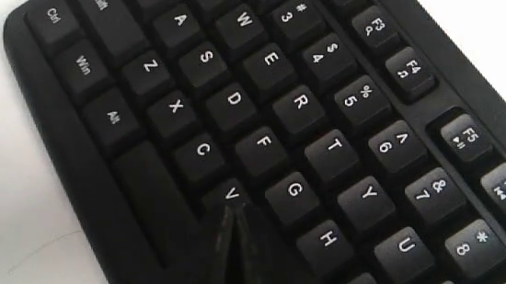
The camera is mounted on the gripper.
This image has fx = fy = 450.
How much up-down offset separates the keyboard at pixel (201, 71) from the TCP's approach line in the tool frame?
3.8 cm up
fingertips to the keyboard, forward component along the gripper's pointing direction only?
6.3 cm
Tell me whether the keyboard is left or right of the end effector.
left
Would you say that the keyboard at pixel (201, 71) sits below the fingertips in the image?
no
